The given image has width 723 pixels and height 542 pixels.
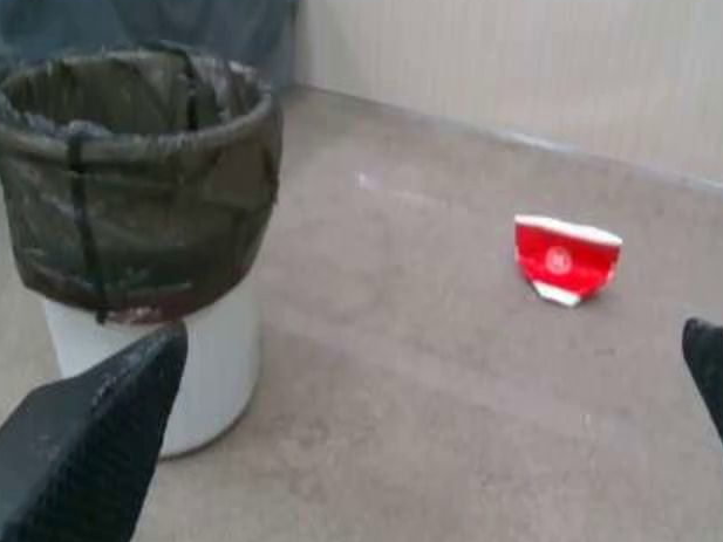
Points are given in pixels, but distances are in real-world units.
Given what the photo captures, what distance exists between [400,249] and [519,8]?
660 mm

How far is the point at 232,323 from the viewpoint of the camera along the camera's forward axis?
0.514m

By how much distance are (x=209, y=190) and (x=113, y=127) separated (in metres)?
0.225

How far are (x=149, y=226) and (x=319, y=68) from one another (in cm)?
123.0

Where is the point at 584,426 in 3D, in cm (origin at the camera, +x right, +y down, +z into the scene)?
(23.9, 12.5, 59.6)

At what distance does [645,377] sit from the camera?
2.192ft

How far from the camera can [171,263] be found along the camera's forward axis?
433 millimetres

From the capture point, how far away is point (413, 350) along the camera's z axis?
0.689m

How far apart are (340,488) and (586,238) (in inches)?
18.80

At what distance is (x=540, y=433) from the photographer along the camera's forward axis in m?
0.584

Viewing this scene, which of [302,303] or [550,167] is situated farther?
[550,167]

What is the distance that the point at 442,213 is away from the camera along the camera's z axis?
100.8 centimetres

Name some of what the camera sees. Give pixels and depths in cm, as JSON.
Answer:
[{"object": "trash bin", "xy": [138, 230], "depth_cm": 41.4}, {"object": "crushed red-and-white cup", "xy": [567, 258], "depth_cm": 80.8}]

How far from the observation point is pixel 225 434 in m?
0.561

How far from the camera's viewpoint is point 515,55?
1342 millimetres

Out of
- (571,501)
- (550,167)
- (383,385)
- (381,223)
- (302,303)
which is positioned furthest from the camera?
(550,167)

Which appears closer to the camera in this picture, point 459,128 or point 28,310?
point 28,310

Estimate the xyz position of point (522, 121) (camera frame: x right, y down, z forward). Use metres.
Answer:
(0.390, -0.271, 1.382)
